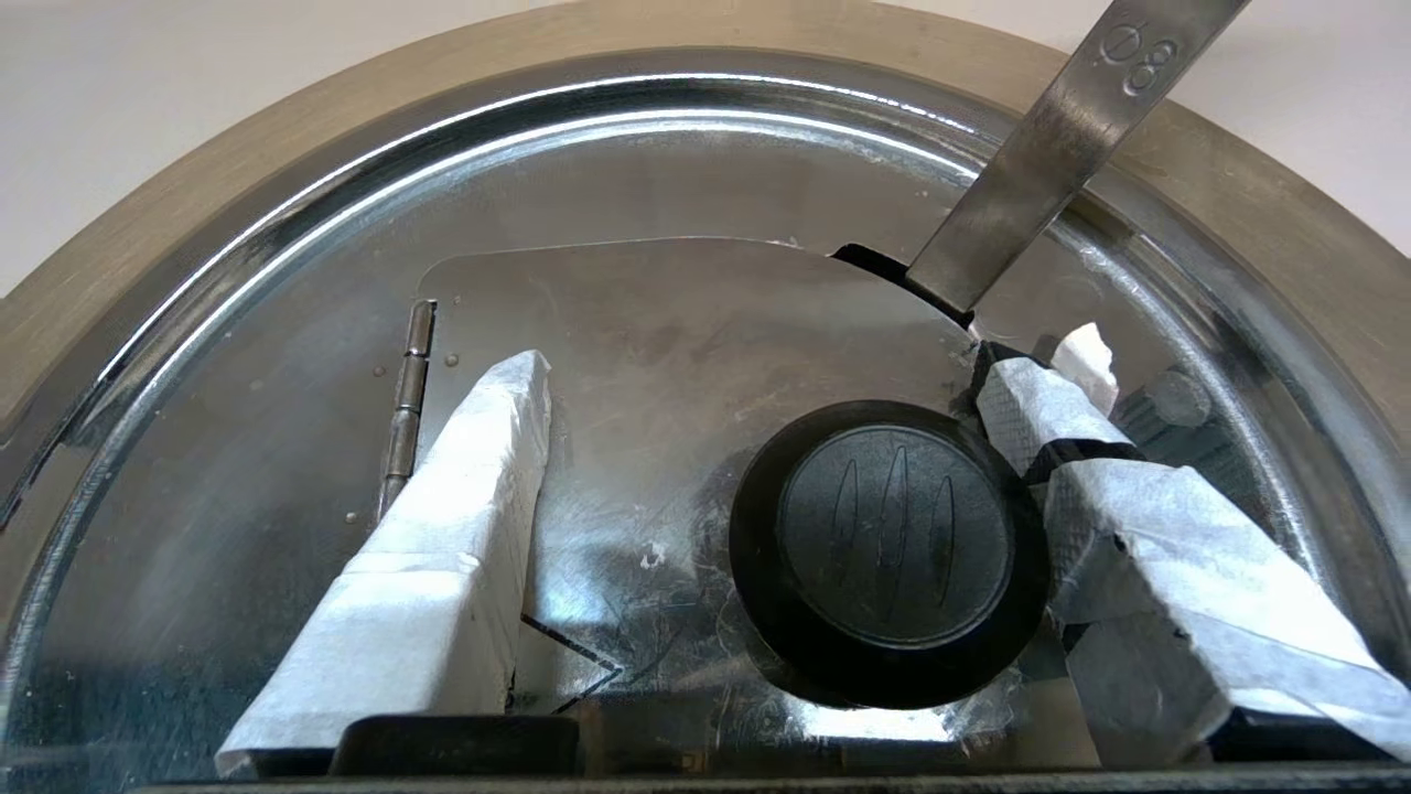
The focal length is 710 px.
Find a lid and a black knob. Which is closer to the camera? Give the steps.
Lid: pixel (661, 309), depth: about 12.9 cm
Black knob: pixel (894, 551), depth: about 9.0 cm
Compare the depths: 9.0 < 12.9
Answer: black knob
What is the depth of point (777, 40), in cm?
17.0
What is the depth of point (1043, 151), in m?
0.126
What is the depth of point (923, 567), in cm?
8.9
